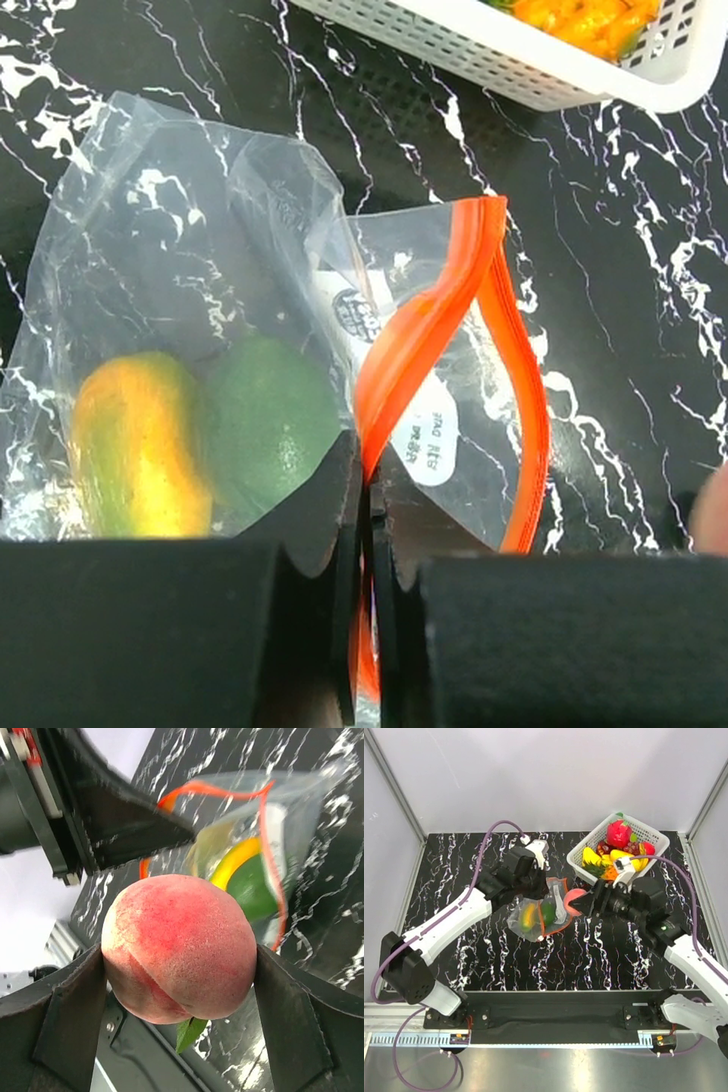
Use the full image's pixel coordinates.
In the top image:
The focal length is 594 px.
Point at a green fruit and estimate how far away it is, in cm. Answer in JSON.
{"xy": [266, 425], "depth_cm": 33.5}
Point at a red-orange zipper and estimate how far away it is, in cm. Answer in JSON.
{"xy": [417, 325], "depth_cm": 12.5}
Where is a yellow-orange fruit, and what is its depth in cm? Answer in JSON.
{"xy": [136, 447], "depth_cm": 31.7}
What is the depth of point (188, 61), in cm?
33.3
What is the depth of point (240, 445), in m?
0.330
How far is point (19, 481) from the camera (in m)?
0.308
